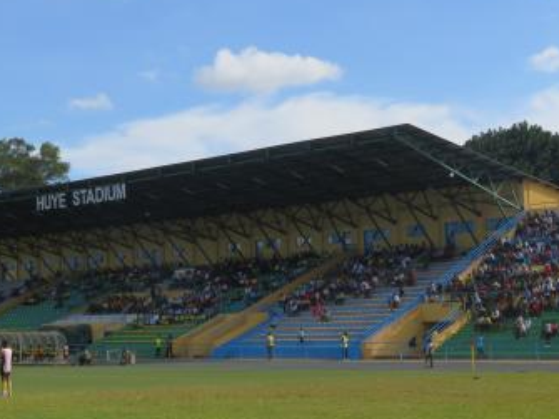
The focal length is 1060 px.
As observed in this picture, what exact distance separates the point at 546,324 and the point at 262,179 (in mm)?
22219

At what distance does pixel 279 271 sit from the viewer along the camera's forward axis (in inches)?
2773

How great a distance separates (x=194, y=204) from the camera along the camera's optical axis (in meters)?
72.9

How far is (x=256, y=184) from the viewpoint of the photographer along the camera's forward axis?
218ft

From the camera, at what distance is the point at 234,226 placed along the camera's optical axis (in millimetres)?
76595

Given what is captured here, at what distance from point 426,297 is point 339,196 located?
13552 millimetres

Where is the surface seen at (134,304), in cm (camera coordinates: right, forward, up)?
(-973, 7122, -639)

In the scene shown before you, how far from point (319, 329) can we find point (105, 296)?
23810 mm

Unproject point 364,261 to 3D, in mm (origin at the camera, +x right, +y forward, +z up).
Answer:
(5228, 66607, -3185)

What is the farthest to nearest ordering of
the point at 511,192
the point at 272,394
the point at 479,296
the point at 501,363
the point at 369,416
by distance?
the point at 511,192 > the point at 479,296 > the point at 501,363 > the point at 272,394 > the point at 369,416

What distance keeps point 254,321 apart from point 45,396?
1370 inches

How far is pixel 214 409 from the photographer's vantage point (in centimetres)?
2273

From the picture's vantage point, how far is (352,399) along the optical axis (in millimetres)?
25272

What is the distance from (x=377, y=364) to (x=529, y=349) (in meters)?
6.91

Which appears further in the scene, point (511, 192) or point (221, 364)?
point (511, 192)

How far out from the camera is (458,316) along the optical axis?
53156 mm

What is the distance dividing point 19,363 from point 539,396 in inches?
1393

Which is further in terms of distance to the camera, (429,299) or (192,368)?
(429,299)

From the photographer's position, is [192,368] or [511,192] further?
[511,192]

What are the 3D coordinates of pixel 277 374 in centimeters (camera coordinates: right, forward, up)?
(-8, 3854, -591)

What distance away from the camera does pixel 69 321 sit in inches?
2793

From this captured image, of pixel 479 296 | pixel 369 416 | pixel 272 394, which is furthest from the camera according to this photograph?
pixel 479 296

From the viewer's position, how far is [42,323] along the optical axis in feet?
245
